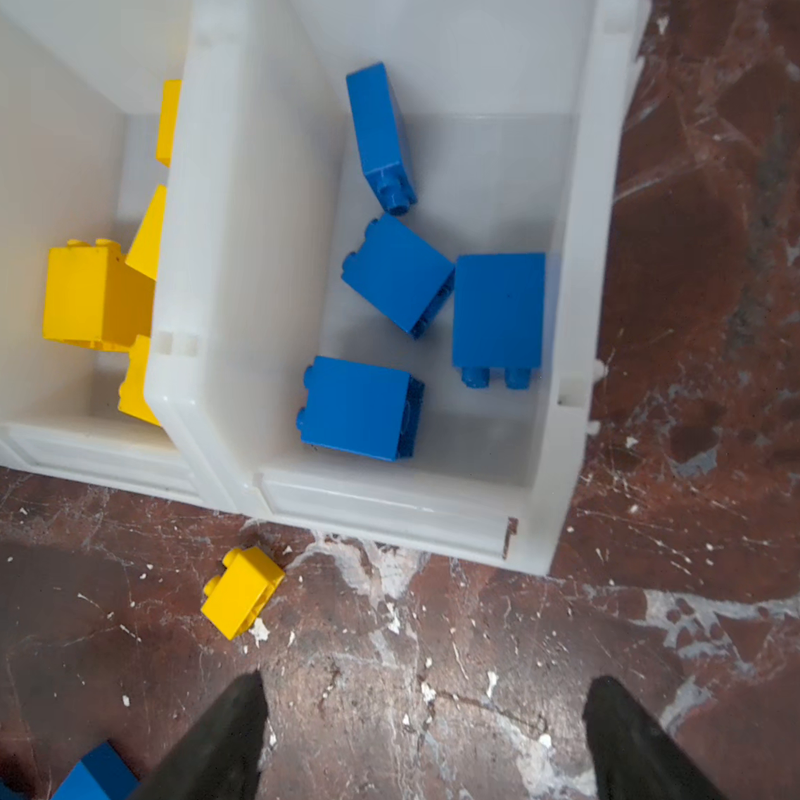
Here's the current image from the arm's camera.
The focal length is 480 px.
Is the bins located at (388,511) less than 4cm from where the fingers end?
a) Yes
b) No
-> b
